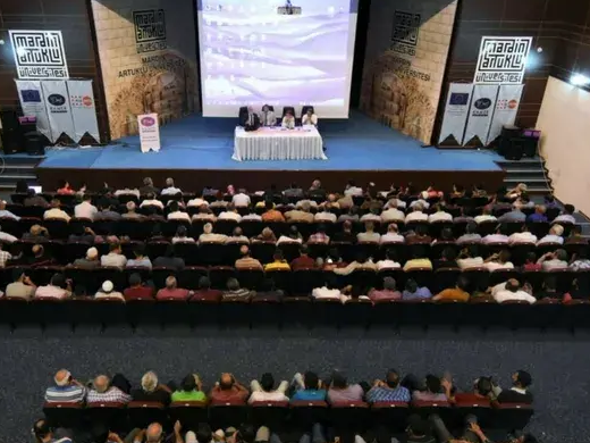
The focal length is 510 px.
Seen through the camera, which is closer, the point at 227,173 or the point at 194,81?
the point at 227,173

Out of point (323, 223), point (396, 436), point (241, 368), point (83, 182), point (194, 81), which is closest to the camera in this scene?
point (396, 436)

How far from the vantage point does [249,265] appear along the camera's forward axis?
7064 millimetres

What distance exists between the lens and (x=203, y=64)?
1241cm

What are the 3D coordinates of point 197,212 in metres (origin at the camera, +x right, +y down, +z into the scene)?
(-1.65, -0.14, 8.72)

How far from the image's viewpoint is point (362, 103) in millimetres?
15447

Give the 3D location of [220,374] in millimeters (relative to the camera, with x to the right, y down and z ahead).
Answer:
(-909, 1867, 6239)

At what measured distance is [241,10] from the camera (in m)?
12.0

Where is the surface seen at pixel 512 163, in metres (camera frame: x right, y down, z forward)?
(5.16, -1.39, 12.27)

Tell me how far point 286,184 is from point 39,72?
6.17 metres

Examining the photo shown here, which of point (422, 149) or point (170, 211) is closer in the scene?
point (170, 211)

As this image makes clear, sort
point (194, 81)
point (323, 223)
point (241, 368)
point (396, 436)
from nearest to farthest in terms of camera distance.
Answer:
point (396, 436) → point (241, 368) → point (323, 223) → point (194, 81)

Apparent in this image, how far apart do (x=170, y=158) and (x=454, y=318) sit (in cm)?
733

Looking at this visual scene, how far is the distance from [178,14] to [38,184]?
233 inches

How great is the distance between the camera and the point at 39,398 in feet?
19.0

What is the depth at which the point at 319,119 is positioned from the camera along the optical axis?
13984mm

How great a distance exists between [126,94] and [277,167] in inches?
174

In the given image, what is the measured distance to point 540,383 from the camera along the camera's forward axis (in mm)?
6270

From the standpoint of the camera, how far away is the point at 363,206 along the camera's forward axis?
8.99 m

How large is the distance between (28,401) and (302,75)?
31.4ft

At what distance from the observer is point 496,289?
22.9 ft

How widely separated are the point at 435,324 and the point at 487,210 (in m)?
2.64

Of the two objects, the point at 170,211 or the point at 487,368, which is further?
the point at 170,211
